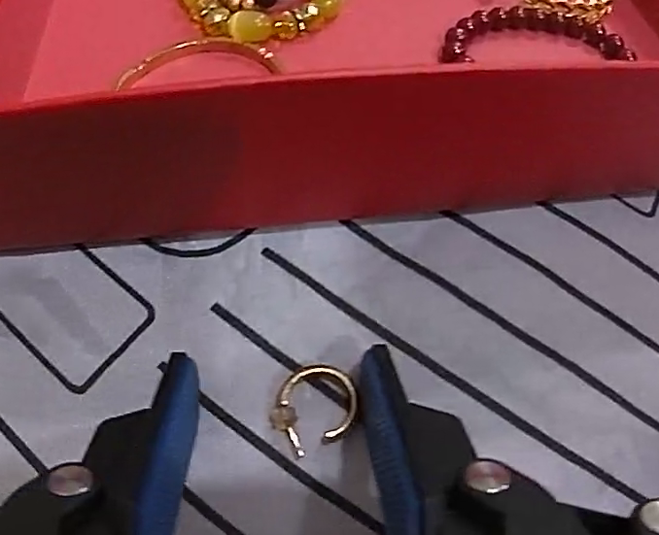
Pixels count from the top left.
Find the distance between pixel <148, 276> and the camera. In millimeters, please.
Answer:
140
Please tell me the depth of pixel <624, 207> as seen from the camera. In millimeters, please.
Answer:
156
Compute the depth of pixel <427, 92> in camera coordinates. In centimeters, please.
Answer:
11.0
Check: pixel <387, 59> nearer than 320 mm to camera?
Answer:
yep
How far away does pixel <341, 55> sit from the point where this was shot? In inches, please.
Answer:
7.1
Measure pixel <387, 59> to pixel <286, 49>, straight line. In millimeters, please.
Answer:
32
